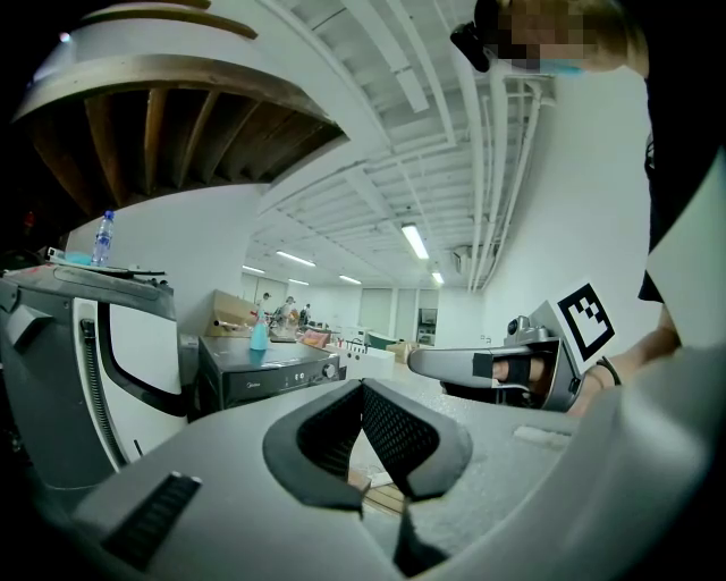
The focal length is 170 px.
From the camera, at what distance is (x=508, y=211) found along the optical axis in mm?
1327

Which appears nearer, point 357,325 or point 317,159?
point 317,159

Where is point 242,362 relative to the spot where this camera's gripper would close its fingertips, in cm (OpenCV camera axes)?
(-45.6, 21.8, 43.2)

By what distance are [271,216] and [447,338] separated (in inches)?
212.83

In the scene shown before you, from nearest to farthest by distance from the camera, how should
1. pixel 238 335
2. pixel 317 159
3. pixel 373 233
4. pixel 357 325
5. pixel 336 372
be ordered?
pixel 336 372, pixel 238 335, pixel 317 159, pixel 373 233, pixel 357 325

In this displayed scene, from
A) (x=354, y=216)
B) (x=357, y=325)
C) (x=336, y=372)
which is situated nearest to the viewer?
(x=336, y=372)

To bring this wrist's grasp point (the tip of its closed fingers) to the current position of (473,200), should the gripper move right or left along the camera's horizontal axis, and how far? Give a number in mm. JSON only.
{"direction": "right", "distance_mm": 1420}

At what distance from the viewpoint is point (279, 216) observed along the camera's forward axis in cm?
275.4

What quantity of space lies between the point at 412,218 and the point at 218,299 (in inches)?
101.75

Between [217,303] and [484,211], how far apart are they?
3102mm

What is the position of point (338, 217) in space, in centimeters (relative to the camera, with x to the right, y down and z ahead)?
(-38.4, -124.1, 275.2)

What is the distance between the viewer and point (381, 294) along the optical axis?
223.11 inches

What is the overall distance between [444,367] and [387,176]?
2.162 meters

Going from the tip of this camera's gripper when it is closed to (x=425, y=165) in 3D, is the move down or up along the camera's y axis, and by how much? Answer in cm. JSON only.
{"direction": "up", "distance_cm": 135.1}

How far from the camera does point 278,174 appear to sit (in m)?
1.726

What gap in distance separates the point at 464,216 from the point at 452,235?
0.601 metres

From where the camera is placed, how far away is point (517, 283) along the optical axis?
1.731m

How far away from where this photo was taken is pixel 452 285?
493.0 centimetres

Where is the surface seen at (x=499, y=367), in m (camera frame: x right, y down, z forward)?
(0.112, 0.062, 0.110)

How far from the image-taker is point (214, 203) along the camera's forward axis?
4.393 ft

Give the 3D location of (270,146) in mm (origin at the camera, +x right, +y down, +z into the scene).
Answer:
(-804, -1275, 1148)

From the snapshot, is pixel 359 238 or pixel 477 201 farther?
pixel 359 238

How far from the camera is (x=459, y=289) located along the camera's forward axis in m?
4.785

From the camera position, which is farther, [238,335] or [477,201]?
[477,201]

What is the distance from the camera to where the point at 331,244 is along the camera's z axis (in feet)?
12.616

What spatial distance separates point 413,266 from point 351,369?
3.057m

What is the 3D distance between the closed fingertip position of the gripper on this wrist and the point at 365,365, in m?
3.559
